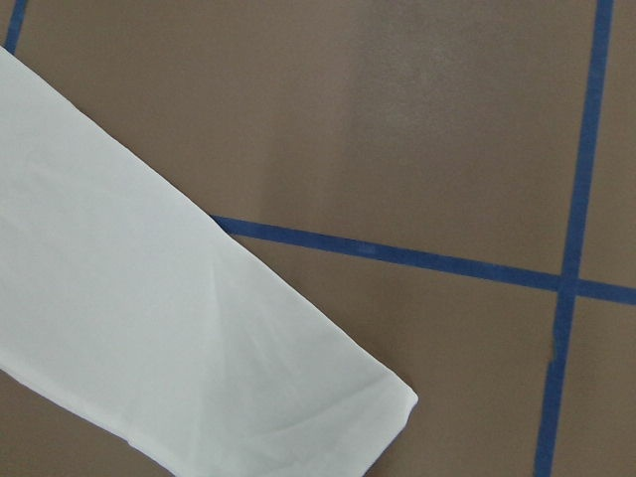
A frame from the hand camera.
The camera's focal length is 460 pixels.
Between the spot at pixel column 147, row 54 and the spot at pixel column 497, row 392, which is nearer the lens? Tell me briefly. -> The spot at pixel column 497, row 392, I think.
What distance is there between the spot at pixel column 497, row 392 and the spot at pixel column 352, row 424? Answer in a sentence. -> They're about 3.5 inches apart.
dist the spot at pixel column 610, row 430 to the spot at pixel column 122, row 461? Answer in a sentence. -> They're about 11.9 inches apart.
